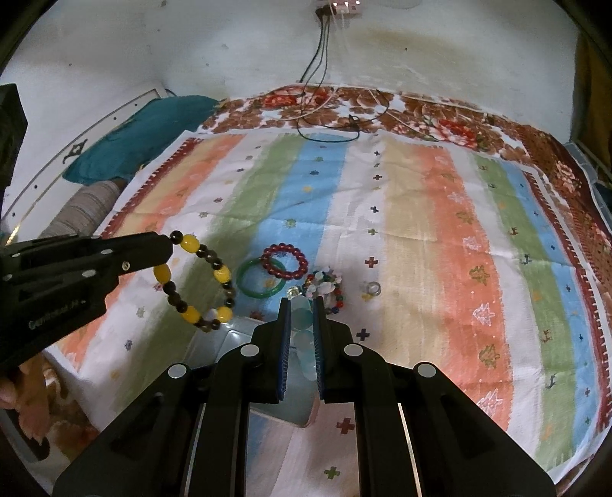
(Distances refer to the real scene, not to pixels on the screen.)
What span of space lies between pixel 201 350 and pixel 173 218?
12.30 inches

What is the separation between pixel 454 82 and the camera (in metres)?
0.606

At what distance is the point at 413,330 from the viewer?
26.7 cm

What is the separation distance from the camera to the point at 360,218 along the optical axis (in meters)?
0.401

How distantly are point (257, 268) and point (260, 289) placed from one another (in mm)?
40

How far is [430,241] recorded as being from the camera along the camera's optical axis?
357mm

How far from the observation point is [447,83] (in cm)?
62.6

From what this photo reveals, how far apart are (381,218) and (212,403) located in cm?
39.4

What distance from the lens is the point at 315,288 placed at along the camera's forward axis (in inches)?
12.58

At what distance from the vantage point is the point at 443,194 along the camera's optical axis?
43.8 cm

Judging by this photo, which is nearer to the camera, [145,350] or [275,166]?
[145,350]

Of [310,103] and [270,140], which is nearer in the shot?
[270,140]

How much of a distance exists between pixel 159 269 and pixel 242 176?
449mm

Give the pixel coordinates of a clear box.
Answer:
(279, 411)

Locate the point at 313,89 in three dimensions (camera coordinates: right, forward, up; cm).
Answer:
(3.5, 80.8, 66.3)

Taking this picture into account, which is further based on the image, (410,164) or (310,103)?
(310,103)

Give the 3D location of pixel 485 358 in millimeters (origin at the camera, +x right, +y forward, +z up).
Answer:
(242, 223, -146)

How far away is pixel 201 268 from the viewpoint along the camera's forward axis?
0.367 metres

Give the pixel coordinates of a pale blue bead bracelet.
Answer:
[306,337]
